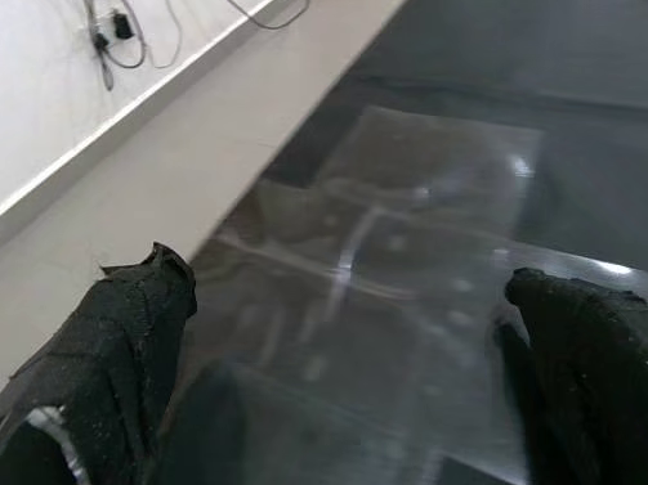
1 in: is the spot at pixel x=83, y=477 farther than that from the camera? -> Yep
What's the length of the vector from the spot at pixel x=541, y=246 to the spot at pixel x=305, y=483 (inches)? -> About 2.9 in
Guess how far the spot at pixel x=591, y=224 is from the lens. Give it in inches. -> About 4.9 in
